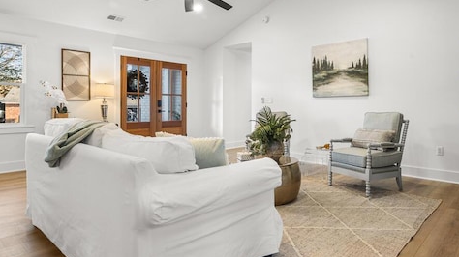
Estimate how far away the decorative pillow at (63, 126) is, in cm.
258.4
